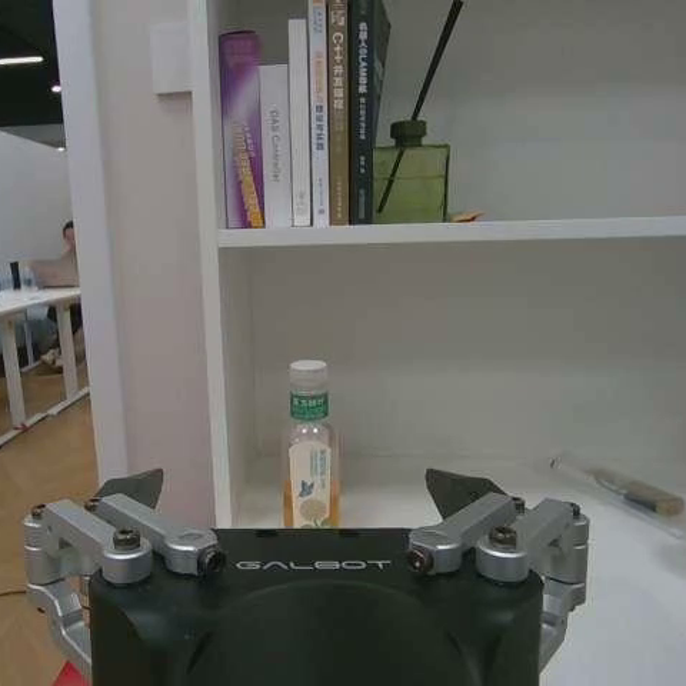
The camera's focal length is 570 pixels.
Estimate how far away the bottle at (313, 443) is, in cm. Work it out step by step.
Real span ≈ 5.5 cm
Opposite edges: (286, 443), (337, 443)
Span in the image = 337 - 286 = 51 px
Depth = focal length · real span / span in the image = 570 · 5.5 / 51 = 61.5 cm
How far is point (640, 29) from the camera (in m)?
0.706
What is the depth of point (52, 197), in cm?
570.9
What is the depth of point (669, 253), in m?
0.756
